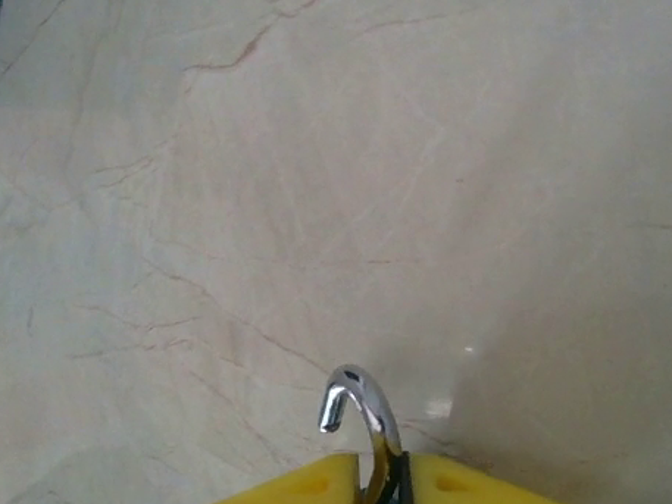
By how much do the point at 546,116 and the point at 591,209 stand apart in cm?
1.4

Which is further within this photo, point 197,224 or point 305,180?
point 197,224

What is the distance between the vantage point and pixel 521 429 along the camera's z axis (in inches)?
3.37

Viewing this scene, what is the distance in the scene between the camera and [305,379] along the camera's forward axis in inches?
4.67

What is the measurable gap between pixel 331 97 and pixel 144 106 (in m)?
0.064

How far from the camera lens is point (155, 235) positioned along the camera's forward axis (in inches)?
5.95

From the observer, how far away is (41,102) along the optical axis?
7.33 inches

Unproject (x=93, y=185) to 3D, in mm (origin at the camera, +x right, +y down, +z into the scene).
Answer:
(-70, -19, 171)

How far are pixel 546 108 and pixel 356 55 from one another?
0.035 metres

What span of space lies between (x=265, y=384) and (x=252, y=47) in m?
0.071

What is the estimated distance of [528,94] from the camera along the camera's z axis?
0.256 ft

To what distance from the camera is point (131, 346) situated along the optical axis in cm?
16.9

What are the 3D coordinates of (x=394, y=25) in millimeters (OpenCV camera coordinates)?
(9, -36, 92)

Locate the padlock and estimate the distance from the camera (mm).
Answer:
(352, 379), 100 mm

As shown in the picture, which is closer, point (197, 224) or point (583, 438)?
point (583, 438)

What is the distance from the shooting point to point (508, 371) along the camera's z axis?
8.6cm

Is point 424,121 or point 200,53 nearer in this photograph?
point 424,121

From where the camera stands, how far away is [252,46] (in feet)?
0.379
